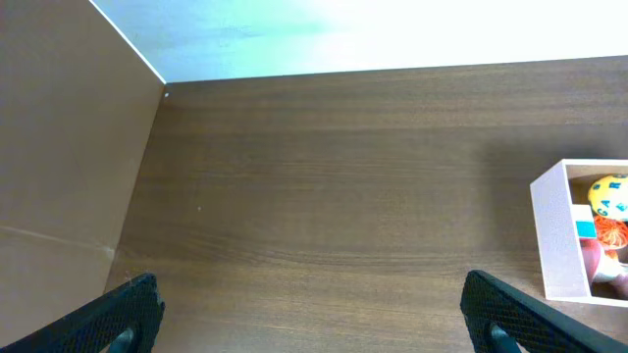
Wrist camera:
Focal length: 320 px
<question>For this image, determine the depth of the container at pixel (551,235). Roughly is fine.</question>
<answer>47 centimetres</answer>
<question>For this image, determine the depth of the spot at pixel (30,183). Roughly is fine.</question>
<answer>48 centimetres</answer>
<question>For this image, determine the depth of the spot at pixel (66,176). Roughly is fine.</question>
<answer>53 centimetres</answer>
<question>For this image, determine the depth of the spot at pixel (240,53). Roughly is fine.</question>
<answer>68 centimetres</answer>
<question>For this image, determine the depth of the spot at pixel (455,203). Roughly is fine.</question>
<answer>55 centimetres</answer>
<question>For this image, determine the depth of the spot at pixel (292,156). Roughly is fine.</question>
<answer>65 centimetres</answer>
